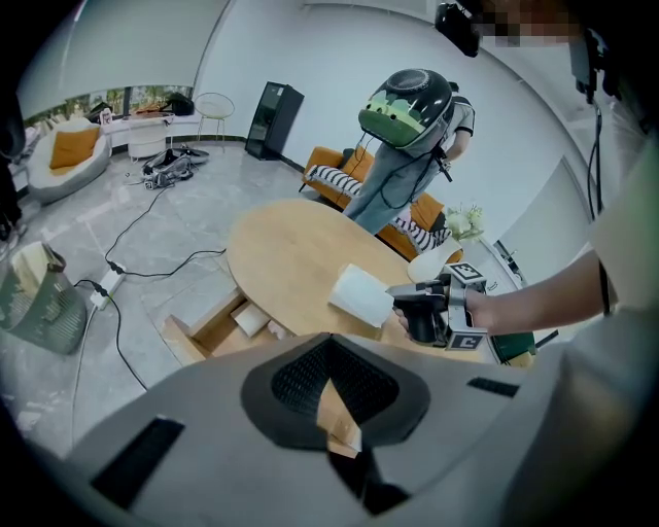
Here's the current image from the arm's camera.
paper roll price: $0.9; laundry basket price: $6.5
> Which is the far one, point (439, 196) or point (290, 176)?
point (290, 176)
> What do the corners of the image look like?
Dark, from the fisheye lens
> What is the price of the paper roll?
The paper roll costs $0.9.
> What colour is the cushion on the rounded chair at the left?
The cushion is orange.
> How far away does point (430, 277) sit from the point where this was shot?
47.5 cm
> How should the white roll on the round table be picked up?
Gently, without crushing it
> camera to point (375, 302) longer than camera to point (380, 234)? Write 1 for yes and 0 for no.
0
> which one closer to camera, point (434, 322) or the orange sofa at (348, 168)?
point (434, 322)
